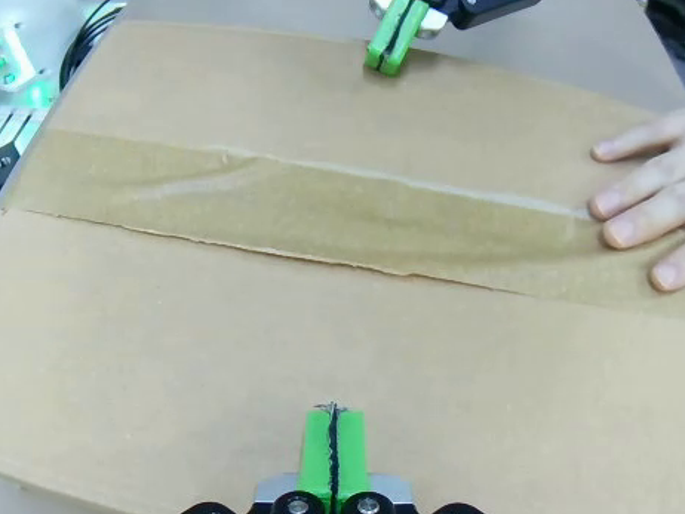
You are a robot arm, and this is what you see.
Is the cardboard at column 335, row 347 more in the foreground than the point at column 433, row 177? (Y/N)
Y
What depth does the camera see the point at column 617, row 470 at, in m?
~0.154m
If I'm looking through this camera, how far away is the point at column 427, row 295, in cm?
~18.2cm
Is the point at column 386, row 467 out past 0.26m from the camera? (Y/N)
N
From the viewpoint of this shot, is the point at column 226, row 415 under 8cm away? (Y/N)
N
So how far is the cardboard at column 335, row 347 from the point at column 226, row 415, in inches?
~1.6in
